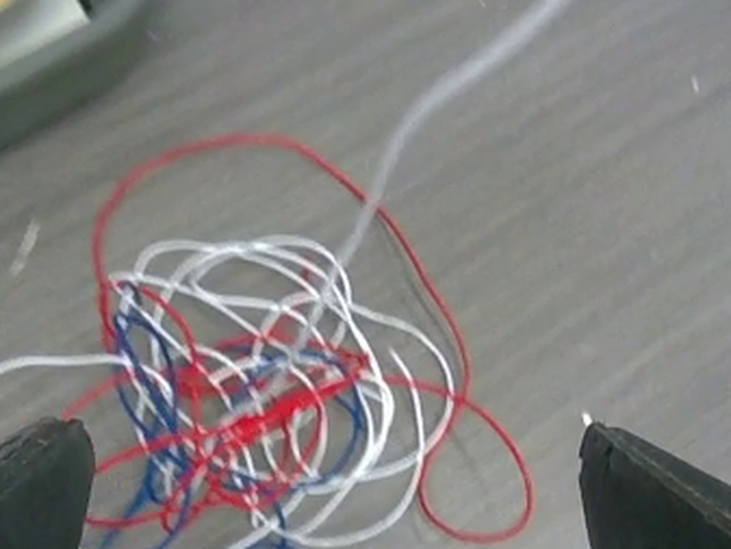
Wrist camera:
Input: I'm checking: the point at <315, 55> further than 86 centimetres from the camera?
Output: no
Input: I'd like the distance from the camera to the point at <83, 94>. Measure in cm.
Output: 36.0
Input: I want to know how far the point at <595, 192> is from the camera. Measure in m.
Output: 0.380
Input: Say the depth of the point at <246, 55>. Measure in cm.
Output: 38.9
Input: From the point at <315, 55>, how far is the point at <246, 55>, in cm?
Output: 3.1
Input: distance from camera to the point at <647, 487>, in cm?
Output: 11.6
